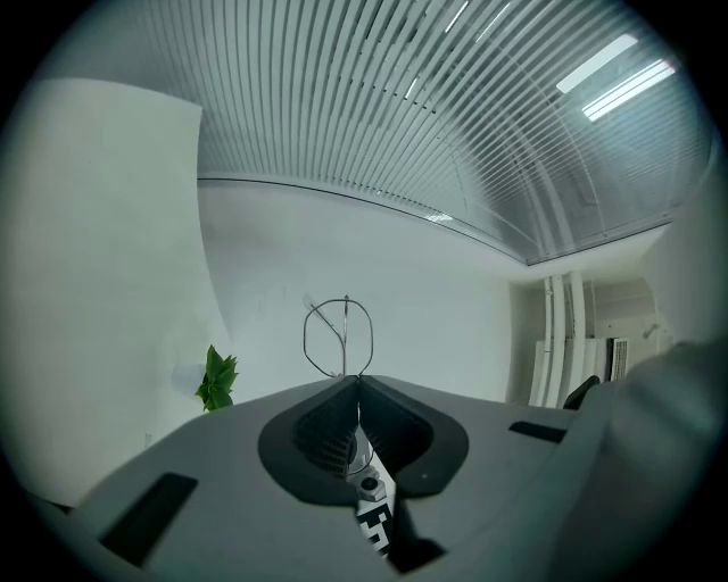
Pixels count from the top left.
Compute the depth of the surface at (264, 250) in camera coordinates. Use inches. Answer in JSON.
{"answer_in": 25.6}
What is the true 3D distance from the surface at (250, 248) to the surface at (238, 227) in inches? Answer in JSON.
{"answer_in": 3.9}
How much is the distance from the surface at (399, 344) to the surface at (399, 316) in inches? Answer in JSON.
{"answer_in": 5.2}
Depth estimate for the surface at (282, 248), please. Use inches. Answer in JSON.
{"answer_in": 26.5}
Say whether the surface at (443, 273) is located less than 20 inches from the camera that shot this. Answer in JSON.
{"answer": false}
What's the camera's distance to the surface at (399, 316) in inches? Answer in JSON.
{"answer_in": 30.5}
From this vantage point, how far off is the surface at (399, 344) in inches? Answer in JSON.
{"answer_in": 29.9}
